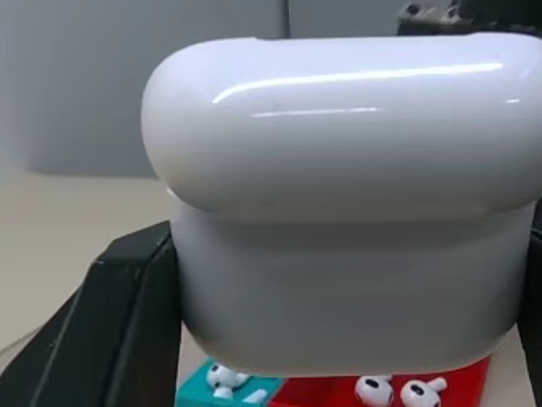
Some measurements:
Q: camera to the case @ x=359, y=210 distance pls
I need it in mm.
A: 76 millimeters
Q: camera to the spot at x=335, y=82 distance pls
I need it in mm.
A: 73 millimeters
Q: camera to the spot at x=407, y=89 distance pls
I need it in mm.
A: 72 millimeters
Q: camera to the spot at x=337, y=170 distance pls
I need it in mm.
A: 73 millimeters
